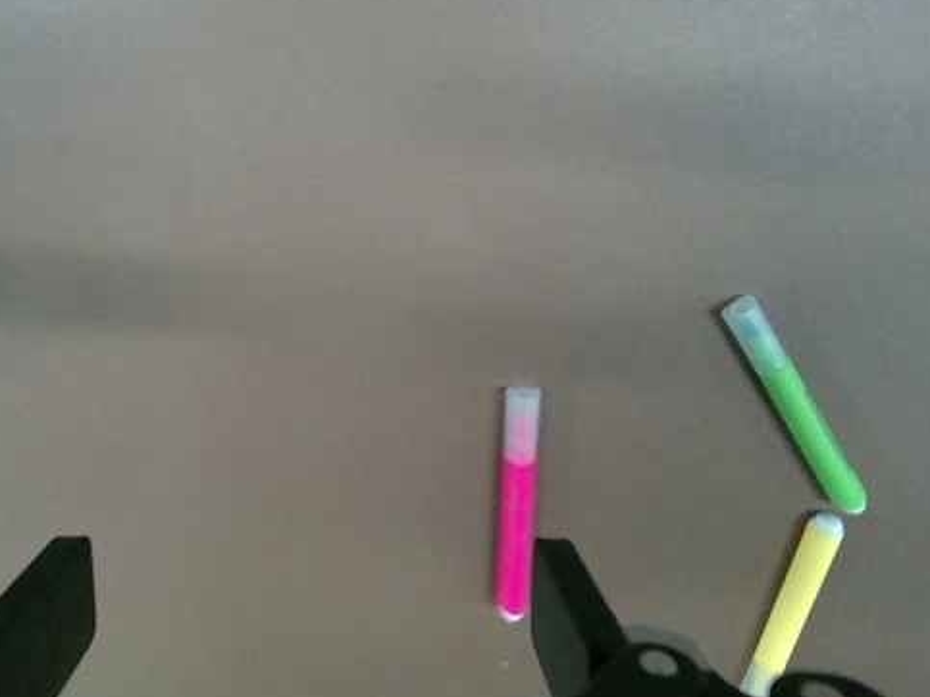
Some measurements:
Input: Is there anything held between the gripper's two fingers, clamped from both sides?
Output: No, nothing is clamped.
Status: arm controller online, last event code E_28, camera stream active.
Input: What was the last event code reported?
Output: E_28
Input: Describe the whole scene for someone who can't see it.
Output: Three markers, one pink, one green and one yellow, lie on a plain grey-brown surface in the middle and right of the view. Two black gripper fingers reach in from the bottom edge, and the left side of the surface is empty apart from a soft shadow.
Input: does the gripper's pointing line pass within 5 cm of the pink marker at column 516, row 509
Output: Nope.
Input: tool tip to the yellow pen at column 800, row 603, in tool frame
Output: 23.8 cm right, 11.3 cm down and 21.0 cm forward in the hand's frame.
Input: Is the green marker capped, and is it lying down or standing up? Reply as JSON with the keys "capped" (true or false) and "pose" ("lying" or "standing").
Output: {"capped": true, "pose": "lying"}
